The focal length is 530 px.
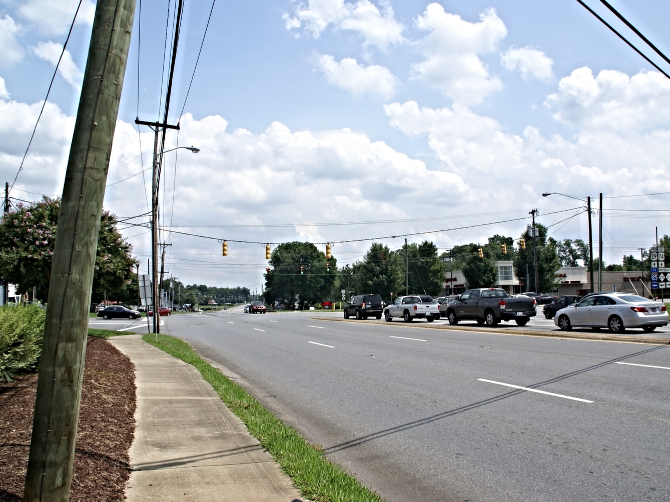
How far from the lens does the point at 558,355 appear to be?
12.8m

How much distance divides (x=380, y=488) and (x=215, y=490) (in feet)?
5.06

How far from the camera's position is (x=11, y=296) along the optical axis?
48.9 m

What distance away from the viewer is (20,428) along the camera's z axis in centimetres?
564

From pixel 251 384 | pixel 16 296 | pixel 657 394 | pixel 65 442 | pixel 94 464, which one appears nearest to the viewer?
pixel 65 442

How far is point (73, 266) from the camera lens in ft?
11.6

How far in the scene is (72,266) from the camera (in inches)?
139

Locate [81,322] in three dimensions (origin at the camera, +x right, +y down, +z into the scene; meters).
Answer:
(-1.66, 0.47, 3.55)

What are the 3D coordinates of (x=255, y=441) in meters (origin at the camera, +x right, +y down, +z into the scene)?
(-0.93, 2.24, 6.29)

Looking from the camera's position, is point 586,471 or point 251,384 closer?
point 586,471

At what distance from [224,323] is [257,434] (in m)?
32.2

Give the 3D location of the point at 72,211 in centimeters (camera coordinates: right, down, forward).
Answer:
(-173, -26, 357)

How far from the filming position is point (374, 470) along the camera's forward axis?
5.60 m

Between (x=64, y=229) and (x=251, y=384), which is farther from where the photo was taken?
(x=251, y=384)

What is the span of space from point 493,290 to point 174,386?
19531mm

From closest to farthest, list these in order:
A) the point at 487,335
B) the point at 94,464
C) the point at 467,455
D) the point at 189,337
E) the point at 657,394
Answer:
1. the point at 94,464
2. the point at 467,455
3. the point at 657,394
4. the point at 487,335
5. the point at 189,337

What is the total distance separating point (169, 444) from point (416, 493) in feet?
9.40

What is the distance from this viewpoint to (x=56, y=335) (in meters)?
3.48

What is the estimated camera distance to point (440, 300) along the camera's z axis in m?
55.2

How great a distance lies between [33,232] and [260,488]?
602 inches

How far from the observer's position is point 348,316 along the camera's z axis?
40.3 metres

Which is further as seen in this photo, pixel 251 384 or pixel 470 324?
pixel 470 324

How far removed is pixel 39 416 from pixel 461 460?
13.6 feet
